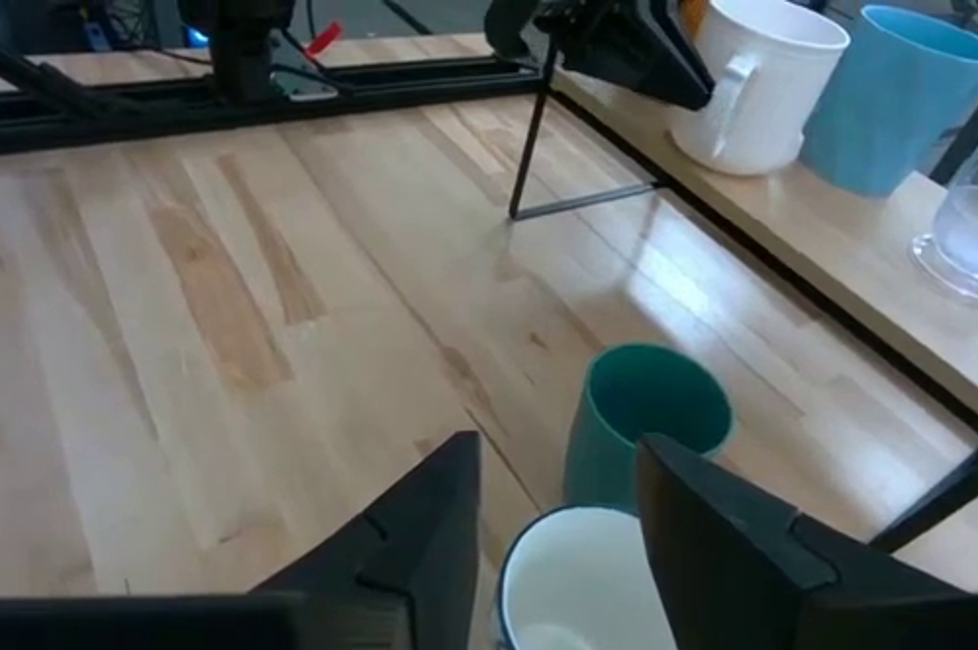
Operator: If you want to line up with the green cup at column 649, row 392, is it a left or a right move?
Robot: right
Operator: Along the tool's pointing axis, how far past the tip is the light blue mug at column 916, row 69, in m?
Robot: 0.311 m
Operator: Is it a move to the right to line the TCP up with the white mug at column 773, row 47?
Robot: yes
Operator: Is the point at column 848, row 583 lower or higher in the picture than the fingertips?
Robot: lower
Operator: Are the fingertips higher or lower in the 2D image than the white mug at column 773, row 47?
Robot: lower
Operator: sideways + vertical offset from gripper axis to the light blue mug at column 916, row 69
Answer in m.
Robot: right by 0.225 m; up by 0.079 m
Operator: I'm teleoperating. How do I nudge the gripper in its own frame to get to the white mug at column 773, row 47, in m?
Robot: right by 0.134 m; up by 0.089 m; forward by 0.299 m
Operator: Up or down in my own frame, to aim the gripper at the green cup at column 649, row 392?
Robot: down
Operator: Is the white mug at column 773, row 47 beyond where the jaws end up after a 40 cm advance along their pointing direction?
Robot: no
